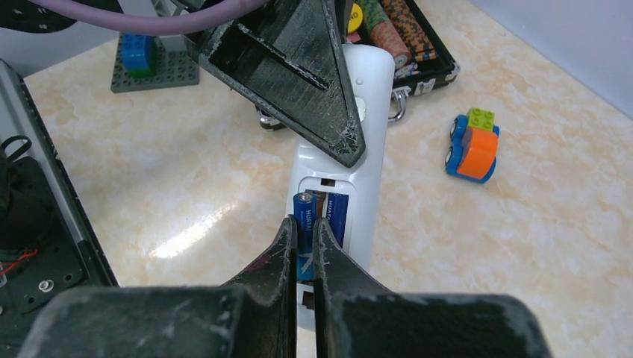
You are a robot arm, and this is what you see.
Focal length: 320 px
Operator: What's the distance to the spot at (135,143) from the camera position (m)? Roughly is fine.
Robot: 0.45
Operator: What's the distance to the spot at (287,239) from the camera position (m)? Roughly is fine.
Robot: 0.11
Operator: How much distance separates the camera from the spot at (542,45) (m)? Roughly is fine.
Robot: 0.54
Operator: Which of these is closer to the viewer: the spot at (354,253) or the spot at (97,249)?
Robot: spot at (354,253)
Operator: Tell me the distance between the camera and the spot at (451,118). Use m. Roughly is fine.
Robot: 0.47
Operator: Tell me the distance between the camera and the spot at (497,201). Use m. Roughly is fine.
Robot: 0.42
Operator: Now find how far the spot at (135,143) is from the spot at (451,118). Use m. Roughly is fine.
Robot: 0.45
